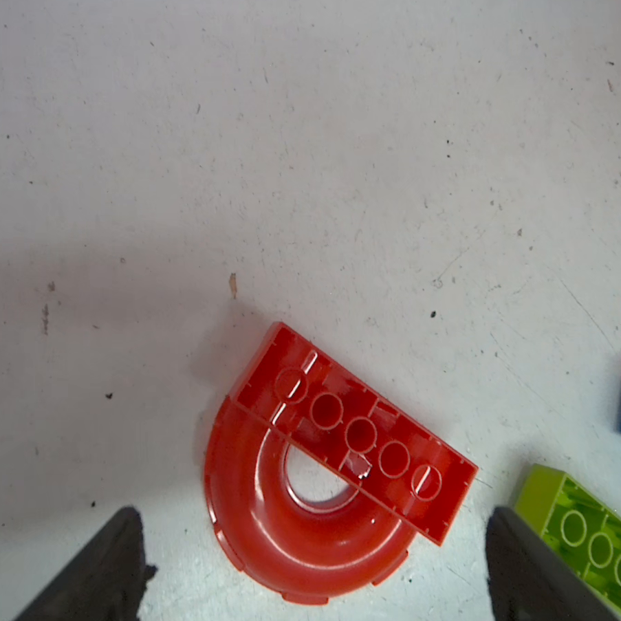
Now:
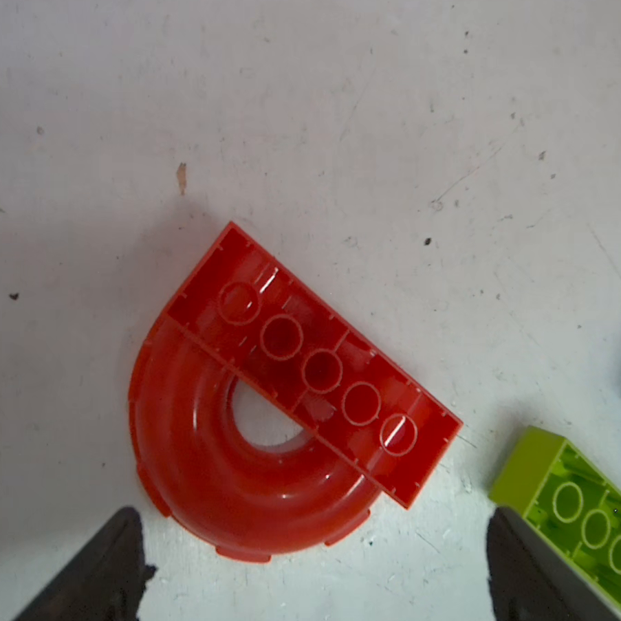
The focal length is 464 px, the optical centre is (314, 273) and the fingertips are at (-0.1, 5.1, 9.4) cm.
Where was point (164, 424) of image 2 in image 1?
[234, 491]
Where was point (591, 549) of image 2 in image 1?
[599, 569]
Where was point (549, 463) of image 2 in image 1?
[554, 495]
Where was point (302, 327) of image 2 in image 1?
[342, 400]
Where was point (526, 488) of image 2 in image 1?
[537, 519]
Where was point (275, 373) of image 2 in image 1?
[323, 441]
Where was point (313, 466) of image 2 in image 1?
[358, 516]
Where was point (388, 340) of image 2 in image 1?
[409, 401]
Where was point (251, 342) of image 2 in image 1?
[301, 417]
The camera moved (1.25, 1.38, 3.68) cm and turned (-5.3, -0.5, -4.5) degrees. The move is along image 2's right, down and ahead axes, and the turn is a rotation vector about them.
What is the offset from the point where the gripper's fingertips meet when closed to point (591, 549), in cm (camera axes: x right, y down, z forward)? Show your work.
Same point in image 1: (599, 569)
Lens distortion: small, but non-square pixels can throw off triangulation
Depth by eye: about 17.0 cm
Right of the camera: about 10.2 cm
Down from the camera: about 9.5 cm
From the fingertips = (right, down, depth) - fingertips = (10.2, 9.5, 17.0) - (-0.1, 5.1, 9.4) = (10.3, 4.4, 7.6) cm
Between the fingers? no
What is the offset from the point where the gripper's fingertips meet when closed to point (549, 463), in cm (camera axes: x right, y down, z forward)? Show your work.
Same point in image 1: (554, 495)
Lens distortion: small, but non-square pixels can throw off triangulation
Depth by eye: about 16.3 cm
Right of the camera: about 8.3 cm
Down from the camera: about 6.3 cm
From the fingertips = (right, down, depth) - fingertips = (8.3, 6.3, 16.3) - (-0.1, 5.1, 9.4) = (8.4, 1.2, 6.9) cm
Between the fingers? no
